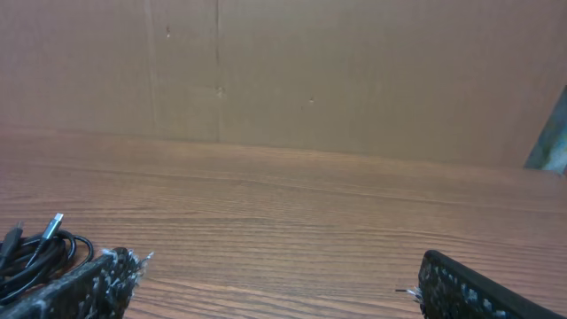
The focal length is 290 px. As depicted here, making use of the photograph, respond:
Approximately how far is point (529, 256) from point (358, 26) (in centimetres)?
44.1

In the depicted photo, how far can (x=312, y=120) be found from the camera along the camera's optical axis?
606mm

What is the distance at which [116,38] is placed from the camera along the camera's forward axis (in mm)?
573

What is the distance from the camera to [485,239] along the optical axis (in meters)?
0.393

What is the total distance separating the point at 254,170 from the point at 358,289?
29.0cm

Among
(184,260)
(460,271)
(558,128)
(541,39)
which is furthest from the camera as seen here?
(558,128)

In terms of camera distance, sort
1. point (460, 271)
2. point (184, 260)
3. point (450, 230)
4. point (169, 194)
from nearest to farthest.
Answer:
point (460, 271) < point (184, 260) < point (450, 230) < point (169, 194)

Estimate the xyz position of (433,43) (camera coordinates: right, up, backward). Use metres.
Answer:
(0.284, 0.212, -0.529)

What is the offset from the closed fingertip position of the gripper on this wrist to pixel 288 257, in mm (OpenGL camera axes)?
(9, -84, -249)

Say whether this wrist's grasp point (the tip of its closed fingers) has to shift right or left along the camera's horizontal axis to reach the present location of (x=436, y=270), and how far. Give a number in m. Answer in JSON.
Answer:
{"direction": "right", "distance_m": 0.047}

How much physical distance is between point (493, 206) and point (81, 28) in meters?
0.829

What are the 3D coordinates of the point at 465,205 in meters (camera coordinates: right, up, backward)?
(0.304, -0.077, -0.469)

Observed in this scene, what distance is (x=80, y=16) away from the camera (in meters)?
0.561

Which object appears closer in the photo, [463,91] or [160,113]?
[463,91]

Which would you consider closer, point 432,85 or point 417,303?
point 417,303

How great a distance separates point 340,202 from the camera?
1.497ft

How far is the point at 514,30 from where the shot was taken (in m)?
0.510

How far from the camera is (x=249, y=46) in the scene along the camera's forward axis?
0.559m

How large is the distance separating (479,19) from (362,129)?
279mm

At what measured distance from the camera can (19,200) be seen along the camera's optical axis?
414mm

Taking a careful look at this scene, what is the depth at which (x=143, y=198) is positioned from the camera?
0.438 metres

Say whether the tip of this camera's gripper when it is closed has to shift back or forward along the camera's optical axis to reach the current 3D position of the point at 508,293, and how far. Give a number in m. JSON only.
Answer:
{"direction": "back", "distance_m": 0.029}

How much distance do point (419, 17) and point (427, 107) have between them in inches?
6.74

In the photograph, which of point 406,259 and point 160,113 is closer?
point 406,259

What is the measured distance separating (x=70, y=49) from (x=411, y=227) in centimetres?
72.3

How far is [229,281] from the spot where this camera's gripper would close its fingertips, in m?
0.241

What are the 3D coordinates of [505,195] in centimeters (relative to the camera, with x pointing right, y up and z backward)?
(39.7, -6.6, -50.3)
